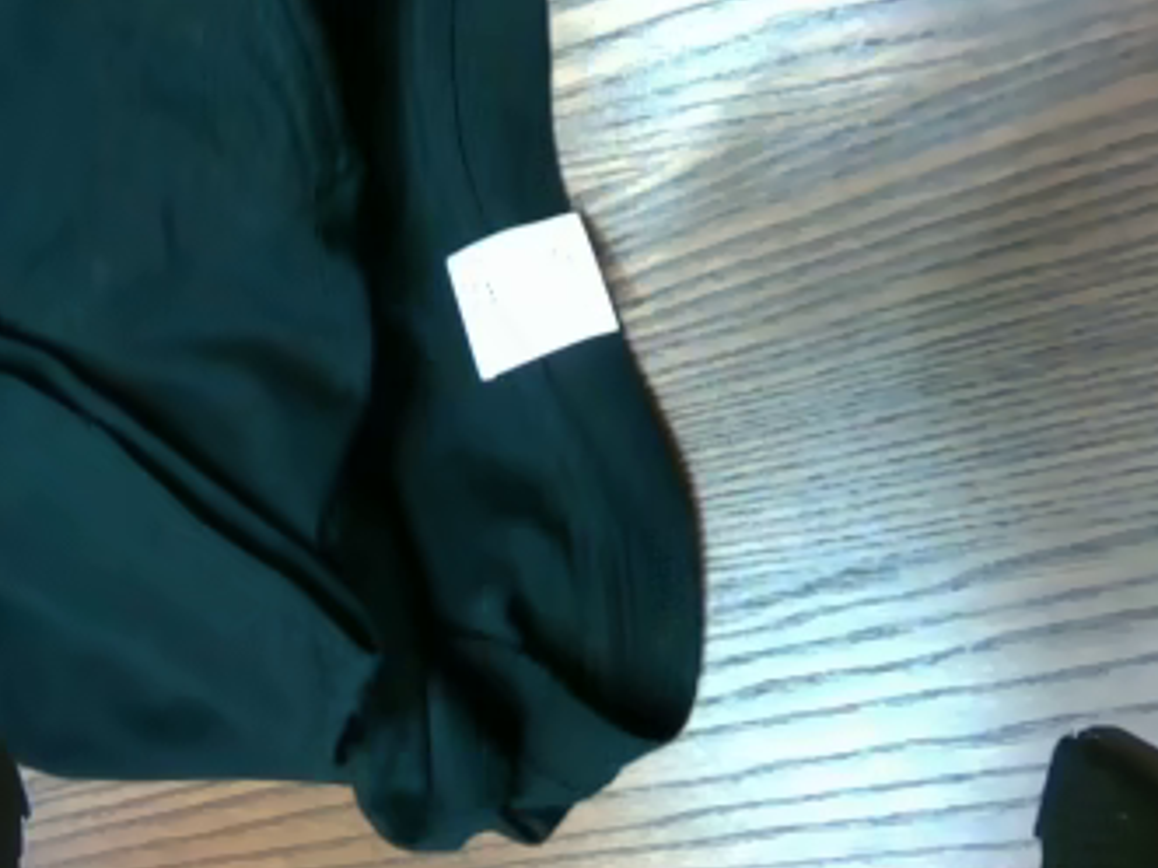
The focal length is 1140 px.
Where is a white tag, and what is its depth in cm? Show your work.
Position in the image: (526, 271)
Endpoints: (462, 317), (597, 269)
Apparent size = sqrt((597 - 462)**2 + (317 - 269)**2) = 143 px
Actual size ~ 2.9 cm
Depth = focal length * actual size / apparent size = 1140 * 2.9 / 143 = 23.1 cm
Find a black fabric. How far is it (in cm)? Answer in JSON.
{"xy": [85, 187], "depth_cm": 23.5}
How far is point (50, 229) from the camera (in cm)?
24.1
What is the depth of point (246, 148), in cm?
21.8
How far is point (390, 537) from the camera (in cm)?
25.5
